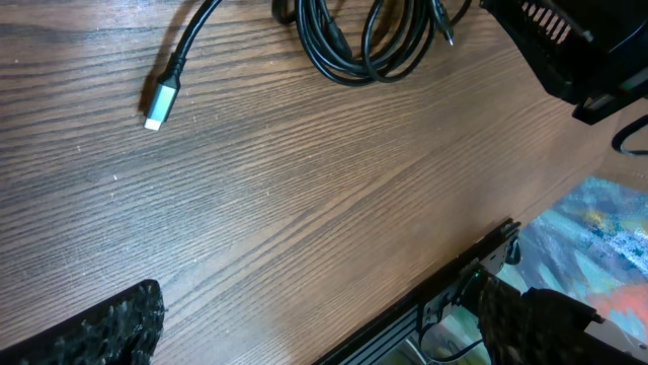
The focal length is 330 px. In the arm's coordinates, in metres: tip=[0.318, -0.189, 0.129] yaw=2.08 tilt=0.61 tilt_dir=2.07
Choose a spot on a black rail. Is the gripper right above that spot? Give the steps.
Black rail: at (457, 284)
Spot straight below the gripper: (189, 152)
Offset right in the image ≈ 0.308 m
Offset up in the image ≈ -0.251 m
Image right, in the arm's axes = (cos(yaw), sin(yaw)) = (cos(2.08), sin(2.08)) = (-0.487, 0.873)
Image up, in the arm's axes = (-sin(yaw), cos(yaw)) = (-0.873, -0.487)
Move = offset right · image right + offset up · image up = 0.308 · (-0.487, 0.873) + (-0.251) · (-0.873, -0.487) = (0.069, 0.391) m
New position = tip + move = (0.318, -0.189) + (0.069, 0.391) = (0.387, 0.202) m
Distance to move = √(0.069² + 0.391²) = 0.397 m
Lined up (within 0.02 m)? 0.397 ≥ 0.02, so no
